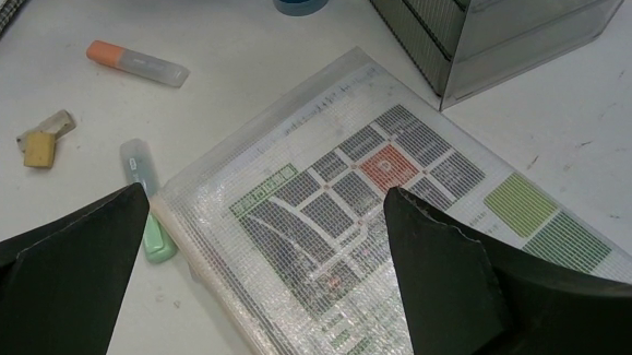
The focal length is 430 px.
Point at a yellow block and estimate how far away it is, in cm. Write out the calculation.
Pixel: (40, 142)
Endpoints: (38, 168), (41, 133)
Size in the image = √((41 - 38)² + (168 - 133)²) = 35 px
Actual size ≈ 3.3 cm
Distance from the camera = focal length · actual size / size in the image = 430 · 3.3 / 35 = 40.5 cm
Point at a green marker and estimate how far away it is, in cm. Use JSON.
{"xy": [159, 247], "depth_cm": 34.6}
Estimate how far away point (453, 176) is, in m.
0.328
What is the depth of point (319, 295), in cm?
29.5
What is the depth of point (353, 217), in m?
0.317
